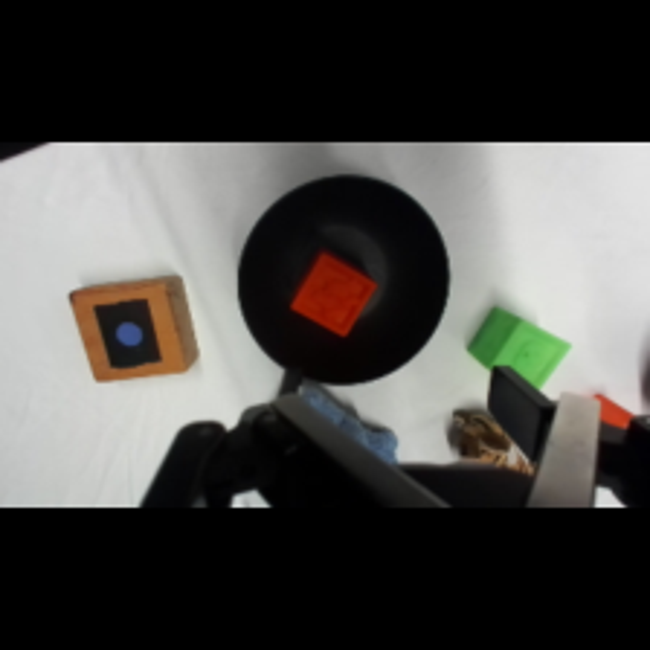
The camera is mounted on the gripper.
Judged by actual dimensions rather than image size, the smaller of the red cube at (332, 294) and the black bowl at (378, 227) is the red cube.
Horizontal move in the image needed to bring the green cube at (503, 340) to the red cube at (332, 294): left.
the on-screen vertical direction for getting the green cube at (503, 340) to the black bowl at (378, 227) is up
